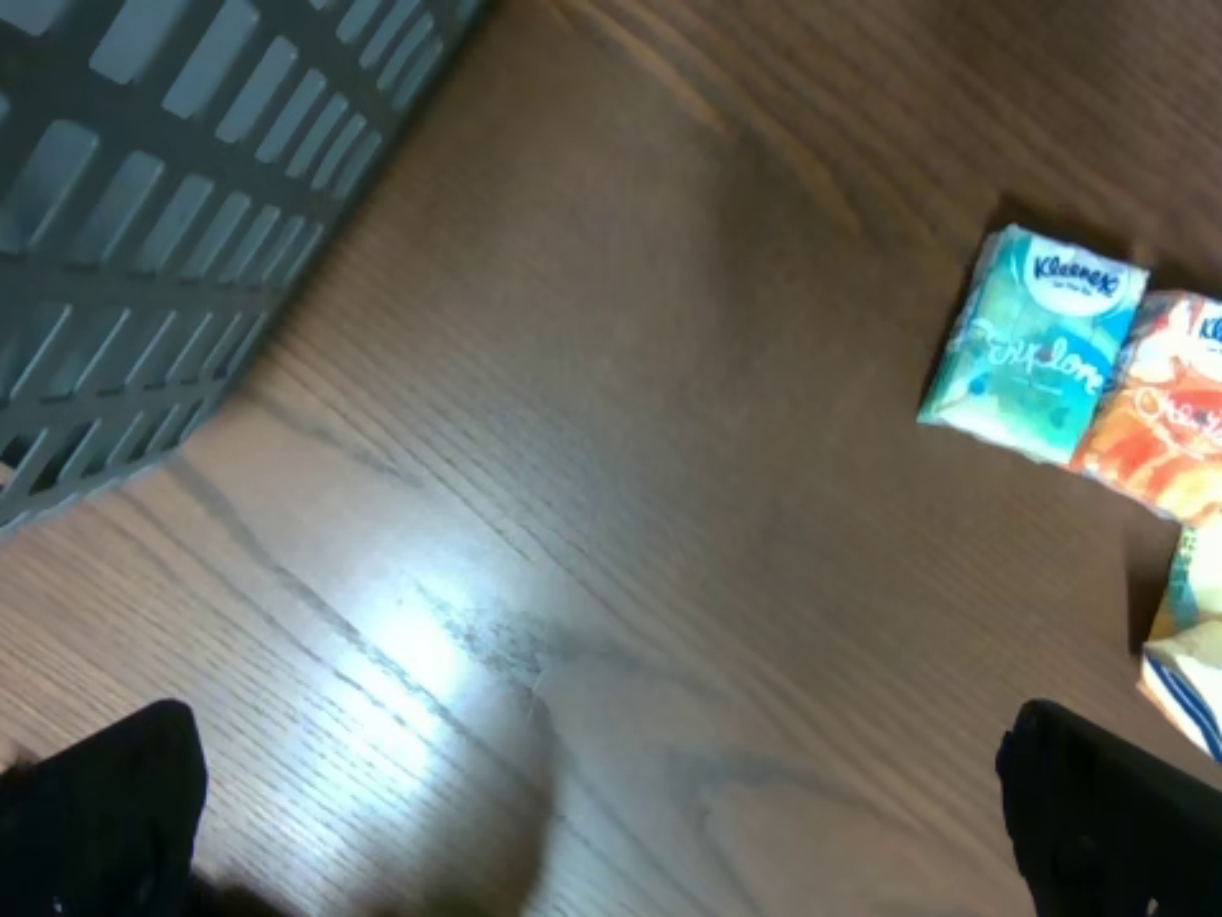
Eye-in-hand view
- the teal packet at 1027,368 depth estimate (millimeters): 288
- the teal packet at 1027,368 width (real) (millimeters): 54
